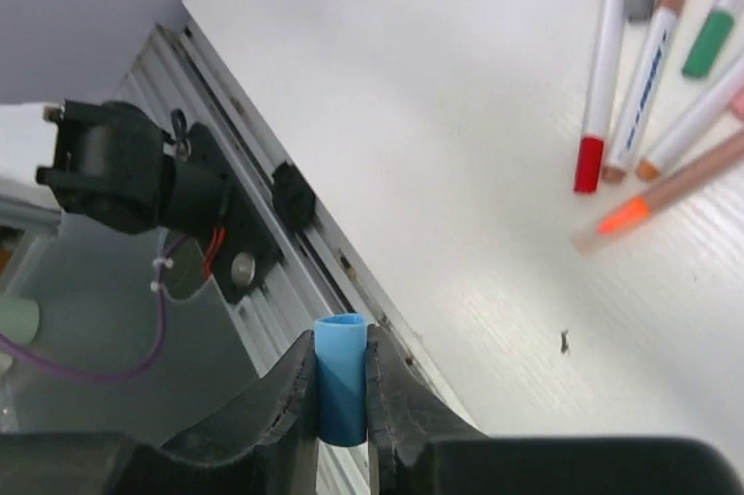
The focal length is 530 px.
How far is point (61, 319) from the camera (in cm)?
65.6
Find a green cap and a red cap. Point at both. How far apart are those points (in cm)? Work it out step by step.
Green cap: at (714, 35), depth: about 25.4 cm
Red cap: at (590, 158), depth: about 28.3 cm
Gap across the image: about 7.3 cm
Depth gap = 28.3 - 25.4 = 2.9 cm
Distance = sqrt(gap across the image^2 + depth gap^2) = sqrt(7.3^2 + 2.9^2) = 7.9 cm
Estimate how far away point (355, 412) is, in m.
0.121
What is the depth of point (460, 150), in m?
0.343
